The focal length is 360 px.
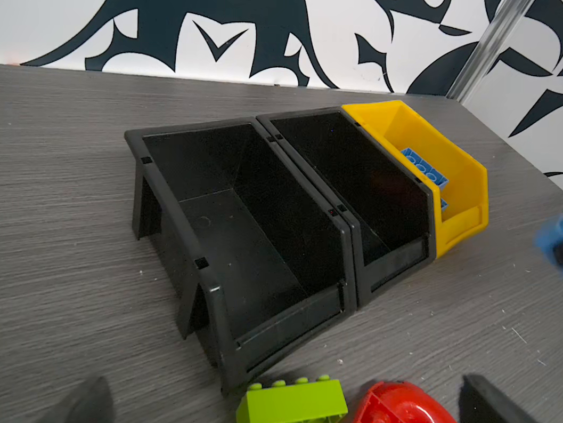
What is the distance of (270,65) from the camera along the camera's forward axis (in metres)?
0.598

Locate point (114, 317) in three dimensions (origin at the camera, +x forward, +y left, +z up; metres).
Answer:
(0.256, 0.118, -0.069)

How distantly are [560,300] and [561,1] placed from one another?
1.880 ft

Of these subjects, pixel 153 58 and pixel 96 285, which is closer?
pixel 96 285

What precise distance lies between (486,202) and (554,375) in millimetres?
173

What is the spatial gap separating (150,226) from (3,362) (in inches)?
4.76

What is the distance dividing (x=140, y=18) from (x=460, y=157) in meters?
0.445

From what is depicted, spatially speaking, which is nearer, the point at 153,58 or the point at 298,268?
the point at 298,268

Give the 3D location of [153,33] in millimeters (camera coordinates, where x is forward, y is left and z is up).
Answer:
(487, 179, 233)

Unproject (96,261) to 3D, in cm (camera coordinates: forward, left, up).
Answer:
(28.0, 14.4, -3.5)

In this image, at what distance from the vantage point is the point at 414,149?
46.5 centimetres

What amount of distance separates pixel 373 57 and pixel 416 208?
432 mm

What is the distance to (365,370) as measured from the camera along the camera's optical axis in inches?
11.36

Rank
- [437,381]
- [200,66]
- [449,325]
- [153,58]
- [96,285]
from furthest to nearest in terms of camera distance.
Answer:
1. [200,66]
2. [153,58]
3. [449,325]
4. [437,381]
5. [96,285]

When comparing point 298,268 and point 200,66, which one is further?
point 200,66

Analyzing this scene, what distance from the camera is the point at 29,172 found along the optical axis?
31.6 cm

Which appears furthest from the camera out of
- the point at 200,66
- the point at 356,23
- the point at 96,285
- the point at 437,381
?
the point at 356,23

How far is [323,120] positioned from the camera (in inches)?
15.38

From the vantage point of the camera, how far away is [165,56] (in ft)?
1.690

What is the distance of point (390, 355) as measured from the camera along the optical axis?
1.003ft

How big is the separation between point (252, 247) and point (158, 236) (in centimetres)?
8.5

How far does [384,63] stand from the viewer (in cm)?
70.3

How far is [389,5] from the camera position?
622 millimetres
